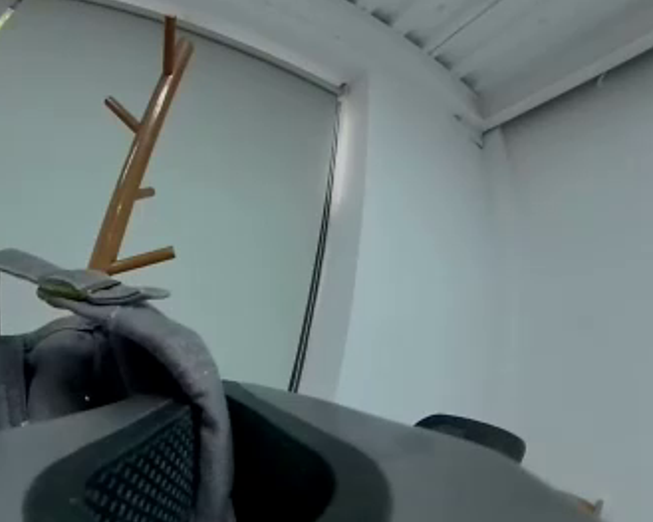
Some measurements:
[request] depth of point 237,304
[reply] Estimated at 47.0 inches.
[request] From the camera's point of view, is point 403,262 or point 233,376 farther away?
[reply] point 403,262
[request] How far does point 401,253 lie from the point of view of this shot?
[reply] Estimated at 57.1 inches.
